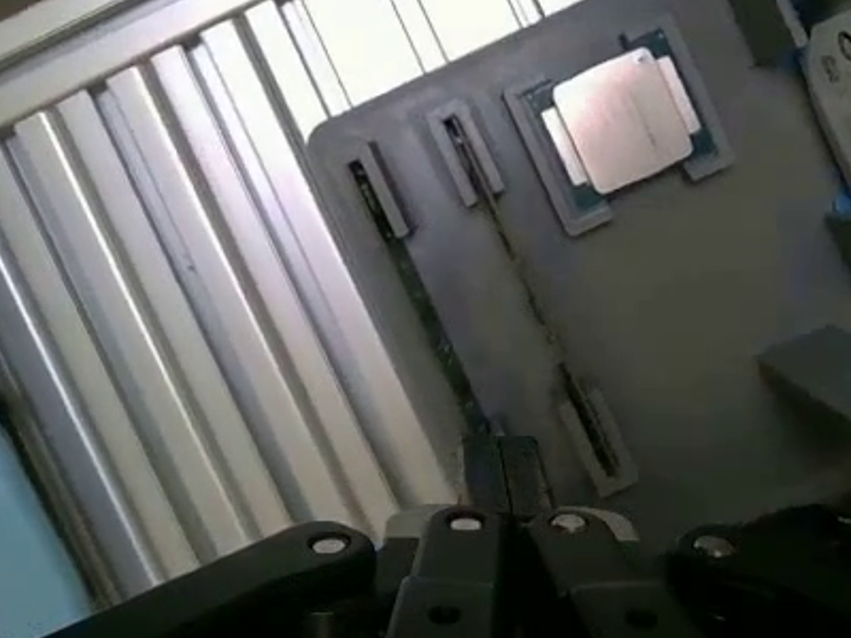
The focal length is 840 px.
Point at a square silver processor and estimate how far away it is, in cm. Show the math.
Pixel: (622, 122)
Edges: (558, 151), (684, 92)
Apparent size = sqrt((684 - 558)^2 + (151 - 92)^2) = 139 px
Real size ≈ 4.8 cm
Depth = focal length * real size / apparent size = 840 * 4.8 / 139 = 29.0 cm
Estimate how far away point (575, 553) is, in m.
0.101
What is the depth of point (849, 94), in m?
0.268
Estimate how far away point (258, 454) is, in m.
0.320
